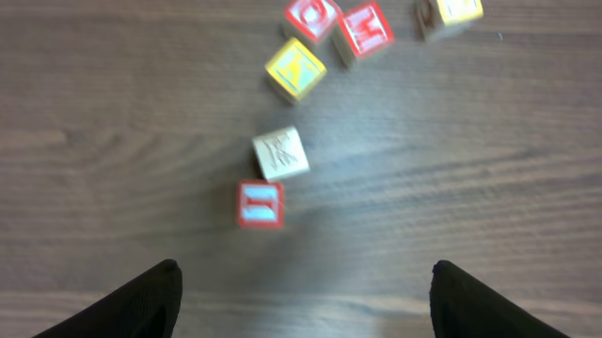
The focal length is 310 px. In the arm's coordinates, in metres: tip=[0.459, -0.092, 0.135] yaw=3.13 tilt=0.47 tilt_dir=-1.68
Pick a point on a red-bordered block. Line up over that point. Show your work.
Red-bordered block: pixel (260, 193)
Going straight down, the gripper lands at: (291, 216)
Error right in the picture ~ -0.021 m
Error up in the picture ~ 0.019 m
Picture right, in the arm's axes = (cos(yaw), sin(yaw)) = (cos(3.13), sin(3.13)) = (-1.000, 0.012)
Picture up, in the arm's axes = (-sin(yaw), cos(yaw)) = (-0.012, -1.000)
Move = error right * picture right + error up * picture up = -0.021 * (-1.000, 0.012) + 0.019 * (-0.012, -1.000) = (0.021, -0.019) m
Goal = tip + move = (0.459, -0.092) + (0.021, -0.019) = (0.480, -0.111) m
Distance to move = sqrt(0.021**2 + (-0.019)**2) = 0.028 m
Lined up already (within 0.02 m)? 0.028 >= 0.02, so no
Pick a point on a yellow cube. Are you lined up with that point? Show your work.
Yellow cube: pixel (295, 69)
Going straight down, the gripper lands at: (291, 216)
Error right in the picture ~ 0.001 m
Error up in the picture ~ 0.102 m
Picture right, in the arm's axes = (cos(yaw), sin(yaw)) = (cos(3.13), sin(3.13)) = (-1.000, 0.012)
Picture up, in the arm's axes = (-sin(yaw), cos(yaw)) = (-0.012, -1.000)
Move = error right * picture right + error up * picture up = 0.001 * (-1.000, 0.012) + 0.102 * (-0.012, -1.000) = (-0.002, -0.102) m
Goal = tip + move = (0.459, -0.092) + (-0.002, -0.102) = (0.457, -0.194) m
Distance to move = sqrt((-0.002)**2 + (-0.102)**2) = 0.102 m
Lined up (within 0.02 m)? 0.102 >= 0.02, so no
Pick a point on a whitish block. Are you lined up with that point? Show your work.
Whitish block: pixel (278, 146)
Going straight down, the gripper lands at: (291, 216)
Error right in the picture ~ -0.010 m
Error up in the picture ~ 0.050 m
Picture right, in the arm's axes = (cos(yaw), sin(yaw)) = (cos(3.13), sin(3.13)) = (-1.000, 0.012)
Picture up, in the arm's axes = (-sin(yaw), cos(yaw)) = (-0.012, -1.000)
Move = error right * picture right + error up * picture up = -0.010 * (-1.000, 0.012) + 0.050 * (-0.012, -1.000) = (0.009, -0.050) m
Goal = tip + move = (0.459, -0.092) + (0.009, -0.050) = (0.468, -0.142) m
Distance to move = sqrt(0.009**2 + (-0.050)**2) = 0.051 m
Lined up (within 0.02 m)? 0.051 >= 0.02, so no
